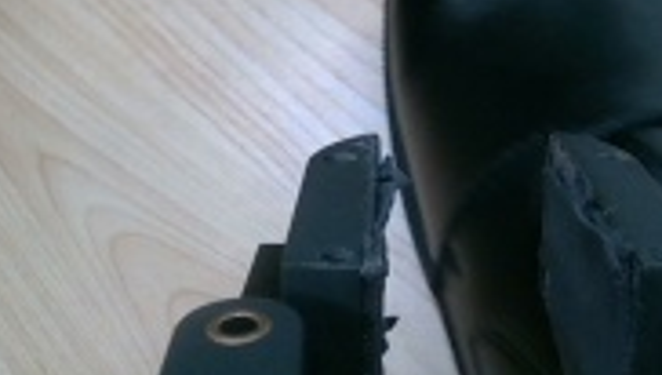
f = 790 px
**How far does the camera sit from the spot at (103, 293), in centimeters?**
23.9 cm

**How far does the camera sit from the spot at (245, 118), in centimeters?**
25.6 cm

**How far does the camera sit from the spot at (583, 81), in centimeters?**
16.3 cm

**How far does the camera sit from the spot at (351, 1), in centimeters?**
26.9 cm

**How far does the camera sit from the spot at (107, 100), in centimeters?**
27.7 cm

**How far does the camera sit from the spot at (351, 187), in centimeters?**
8.9 cm

